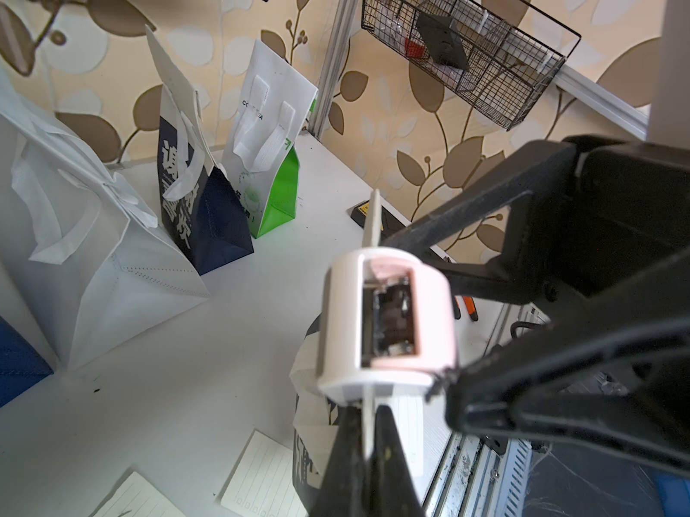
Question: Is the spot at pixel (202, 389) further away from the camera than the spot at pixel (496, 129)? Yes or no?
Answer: No.

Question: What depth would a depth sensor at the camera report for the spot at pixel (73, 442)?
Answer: 31.0cm.

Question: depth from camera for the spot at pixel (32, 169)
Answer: 32.4cm.

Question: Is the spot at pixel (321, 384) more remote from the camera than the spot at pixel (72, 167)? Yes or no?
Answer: No.

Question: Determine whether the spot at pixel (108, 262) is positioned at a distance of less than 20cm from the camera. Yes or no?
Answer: No.

